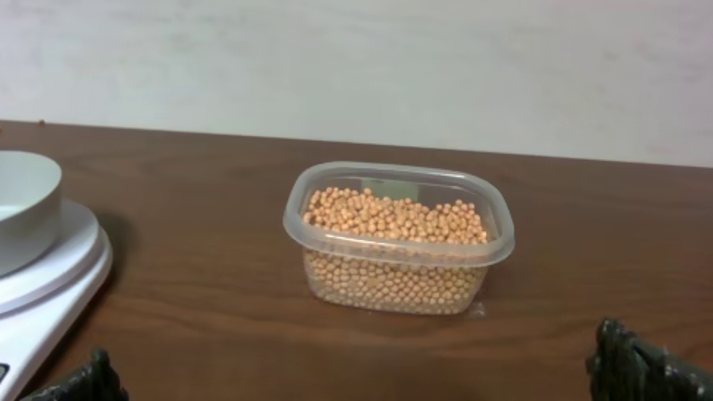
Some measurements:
[request] checking depth order, the beads located at (391,217) or the tub located at (502,246) nearer the camera?
[reply] The tub is the nearer one.
[request] quick q: the point at (685,210) under 400 millimeters from the cam? Reply YES or NO.
[reply] NO
[request] From this vantage point, how far off is the point at (542,271)?
[reply] It's roughly 407 millimeters from the lens.
[request] Check: the point at (412,130) nearer than 300 millimeters to camera? Reply YES or NO.
[reply] NO
[request] Looking at this photo, what's the depth of the point at (482,50)?
[reply] About 557 millimeters.
